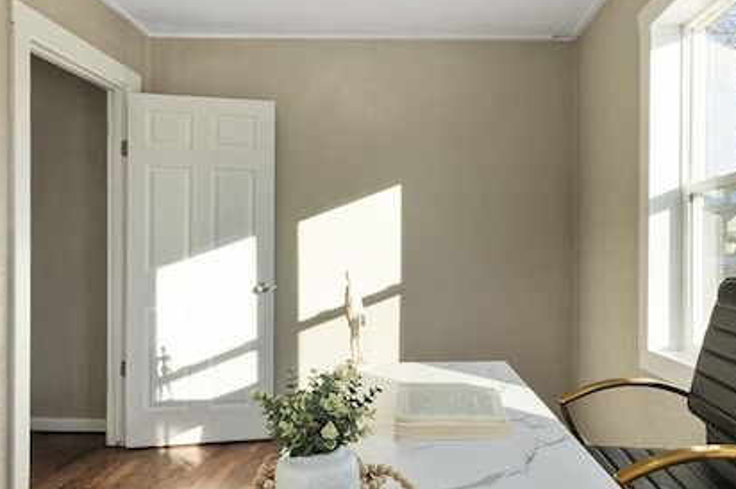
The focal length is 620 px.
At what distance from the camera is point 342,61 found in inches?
153

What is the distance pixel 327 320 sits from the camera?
12.6 ft

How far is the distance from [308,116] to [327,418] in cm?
321

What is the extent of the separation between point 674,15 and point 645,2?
0.81 ft

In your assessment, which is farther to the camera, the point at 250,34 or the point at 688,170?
the point at 250,34

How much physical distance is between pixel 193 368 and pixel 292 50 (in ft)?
6.56

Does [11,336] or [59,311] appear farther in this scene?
[59,311]

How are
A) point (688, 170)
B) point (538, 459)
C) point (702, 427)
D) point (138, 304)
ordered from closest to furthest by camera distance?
1. point (538, 459)
2. point (702, 427)
3. point (688, 170)
4. point (138, 304)

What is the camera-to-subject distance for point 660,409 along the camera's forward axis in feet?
7.67

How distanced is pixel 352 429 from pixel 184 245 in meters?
3.00

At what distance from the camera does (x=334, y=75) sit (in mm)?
3894

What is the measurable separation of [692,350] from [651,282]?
316 millimetres

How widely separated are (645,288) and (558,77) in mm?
1731

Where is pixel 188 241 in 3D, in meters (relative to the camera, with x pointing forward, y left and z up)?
(3.70, 1.03, 0.01)

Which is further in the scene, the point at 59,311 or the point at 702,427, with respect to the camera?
the point at 59,311

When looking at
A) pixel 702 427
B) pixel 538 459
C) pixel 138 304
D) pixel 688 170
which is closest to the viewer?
pixel 538 459

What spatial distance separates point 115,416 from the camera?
3.75 m

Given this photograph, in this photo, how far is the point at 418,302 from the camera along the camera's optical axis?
381 centimetres

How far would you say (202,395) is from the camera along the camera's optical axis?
12.1 feet

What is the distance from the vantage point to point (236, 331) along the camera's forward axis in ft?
12.2

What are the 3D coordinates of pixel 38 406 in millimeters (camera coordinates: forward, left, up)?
(4131, 2098, -1043)

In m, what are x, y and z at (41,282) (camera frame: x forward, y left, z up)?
(4.16, 2.07, -0.25)

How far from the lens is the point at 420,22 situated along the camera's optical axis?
362cm
